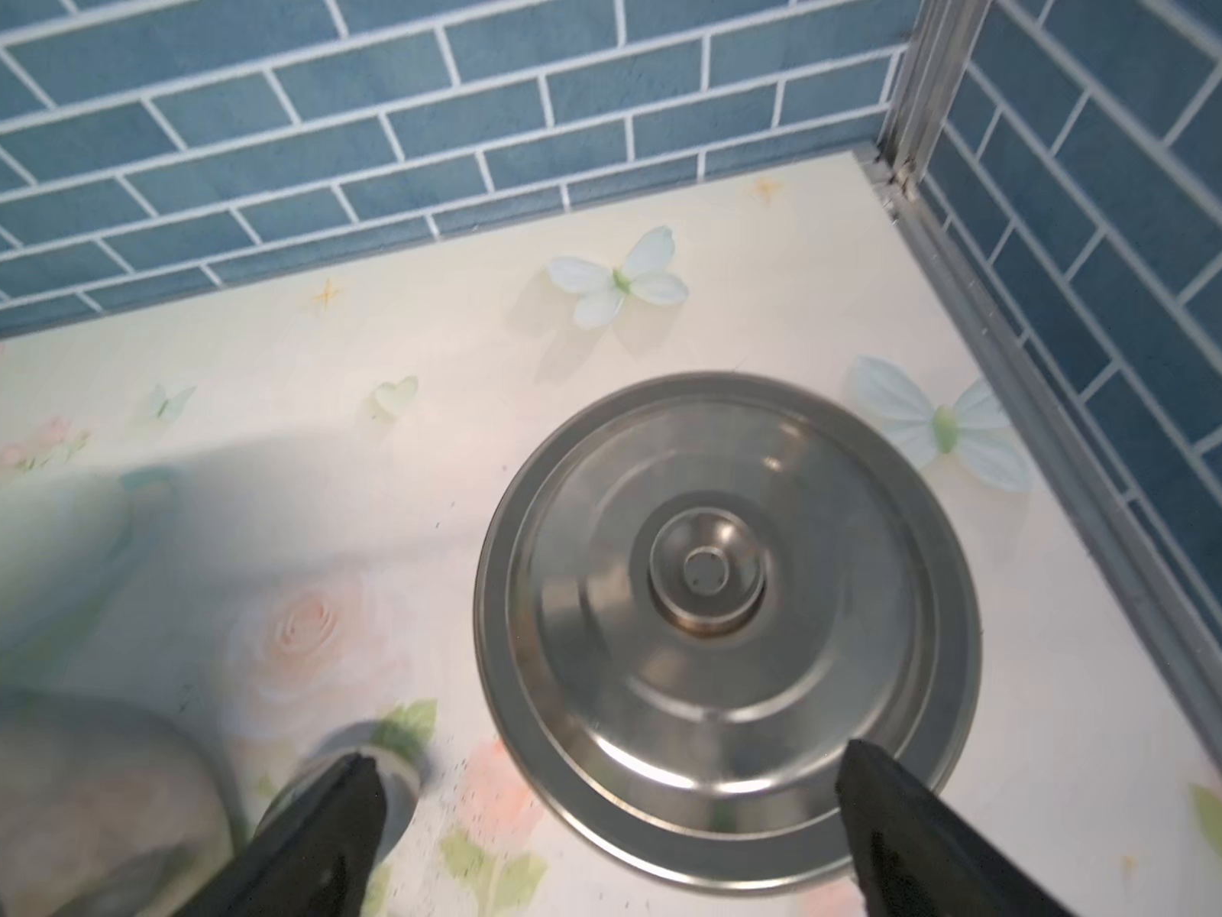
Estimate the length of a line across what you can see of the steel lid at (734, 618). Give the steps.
Actual size ≈ 26.6 cm
Endpoints: (537, 789), (910, 467)
Apparent size = √((910 - 537)² + (789 - 467)²) = 493 px
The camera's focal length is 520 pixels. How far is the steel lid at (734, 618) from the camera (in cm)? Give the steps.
Distance from the camera = focal length × actual size / apparent size = 520 × 26.6 / 493 = 28.1 cm
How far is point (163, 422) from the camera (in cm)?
42.4
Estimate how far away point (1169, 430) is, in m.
0.28
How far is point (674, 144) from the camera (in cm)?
41.1
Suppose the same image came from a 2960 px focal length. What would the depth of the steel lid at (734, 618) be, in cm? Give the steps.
Distance from the camera = focal length × actual size / apparent size = 2960 × 26.6 / 493 = 159.7 cm
